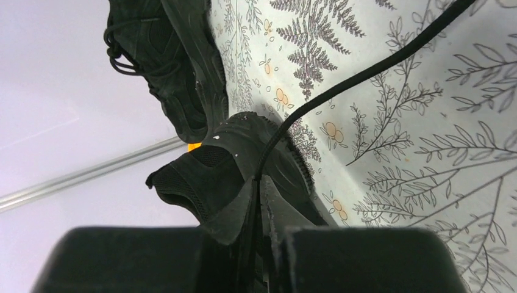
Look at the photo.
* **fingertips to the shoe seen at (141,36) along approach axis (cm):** 17.0
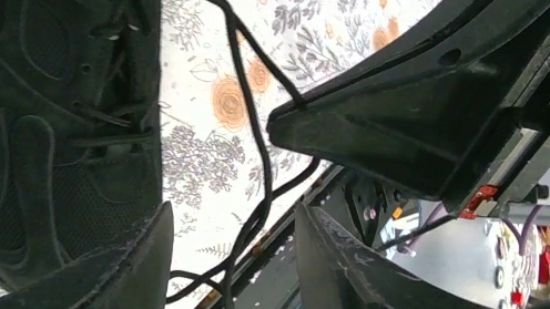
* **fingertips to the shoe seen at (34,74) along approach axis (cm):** 6.3
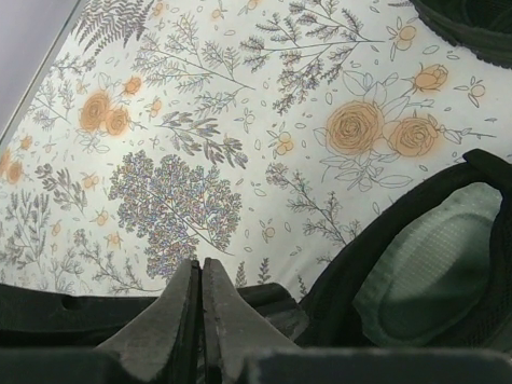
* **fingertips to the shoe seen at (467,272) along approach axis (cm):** 3.7
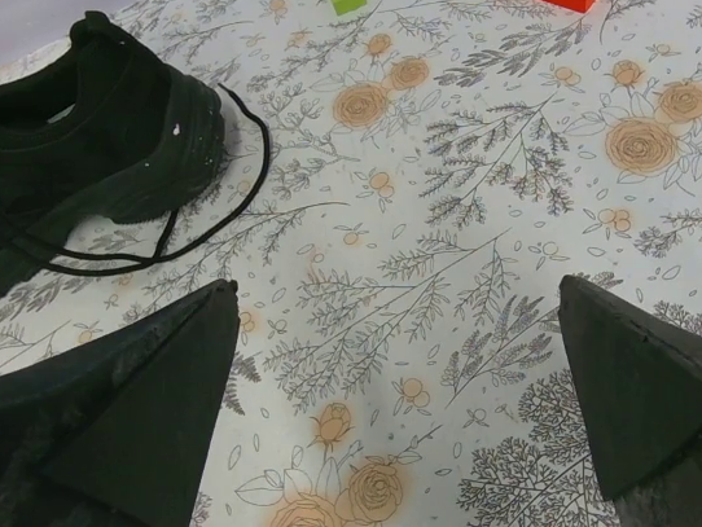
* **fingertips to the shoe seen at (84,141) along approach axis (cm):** 15.3
